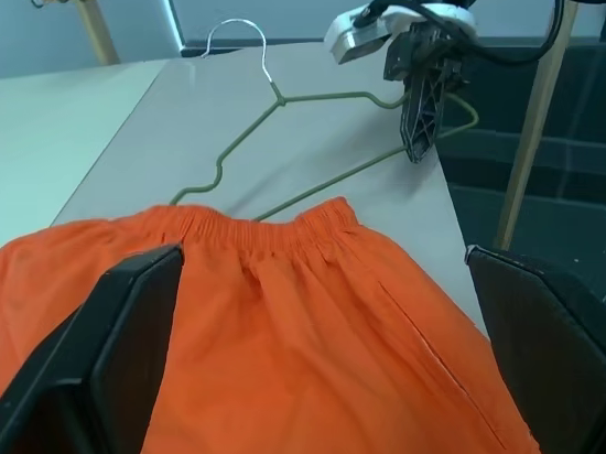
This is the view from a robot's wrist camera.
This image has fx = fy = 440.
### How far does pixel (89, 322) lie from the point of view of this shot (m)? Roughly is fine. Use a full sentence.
Pixel (89, 322) appears at a camera distance of 0.07 metres.

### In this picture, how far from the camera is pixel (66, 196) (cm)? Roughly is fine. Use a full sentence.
Pixel (66, 196) has a depth from the camera of 45 centimetres.

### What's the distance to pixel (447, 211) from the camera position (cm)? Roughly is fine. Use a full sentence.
The distance between the lens and pixel (447, 211) is 36 centimetres.

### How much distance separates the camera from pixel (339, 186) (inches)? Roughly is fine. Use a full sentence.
From the viewpoint of this photo, pixel (339, 186) is 16 inches away.

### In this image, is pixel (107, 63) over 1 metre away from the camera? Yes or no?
No

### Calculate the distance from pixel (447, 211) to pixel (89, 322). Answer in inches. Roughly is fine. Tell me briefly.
Straight-line distance, pixel (447, 211) to pixel (89, 322): 13 inches.

